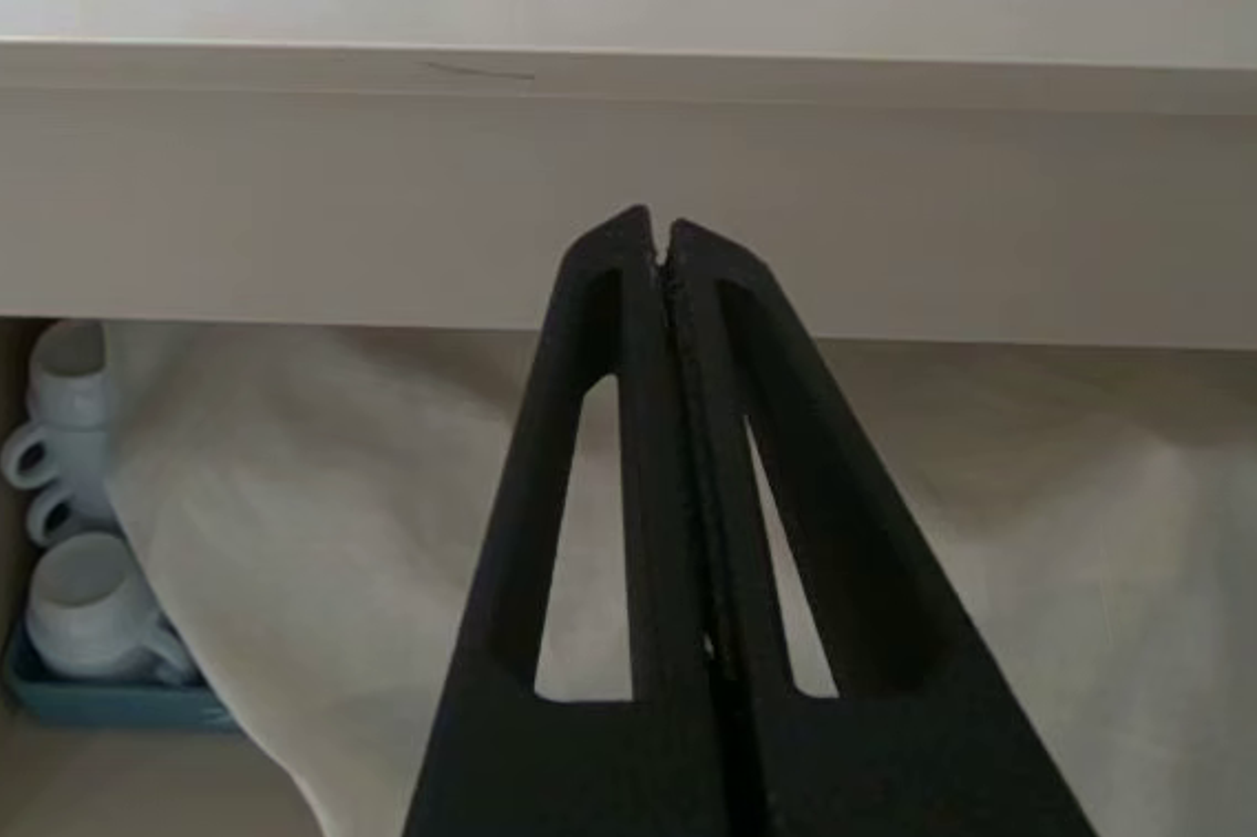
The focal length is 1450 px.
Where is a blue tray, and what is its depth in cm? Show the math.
Location: (67, 703)
Edges: (2, 662), (196, 730)
Size in the image = √((196 − 2)² + (730 − 662)²) = 206 px
Actual size ≈ 10.8 cm
Distance = focal length × actual size / size in the image = 1450 × 10.8 / 206 = 76.0 cm
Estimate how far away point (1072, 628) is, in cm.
65.7
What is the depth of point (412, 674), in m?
0.709
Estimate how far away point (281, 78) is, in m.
0.376
